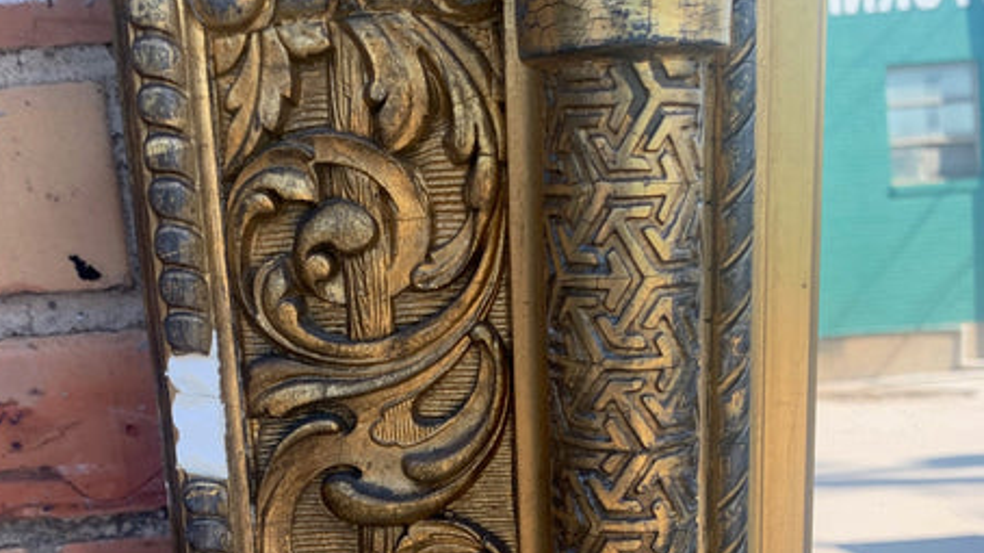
What is the depth value of the white paint mark on frame @ 198,415? I need it in cm.
=> 38.0 centimeters.
Tell me the distance between the camera and the point at 384,361. I need it in cm.
=> 38.0 centimeters.
How much distance separates the camera from the point at 172,324? I need it in cm.
=> 37.4 centimeters.
what depth is the point at 315,397 at
I need it in cm.
=> 38.1 centimeters.
I'd like the distance from the camera to the point at 787,27. I need it in cm.
=> 38.0 centimeters.
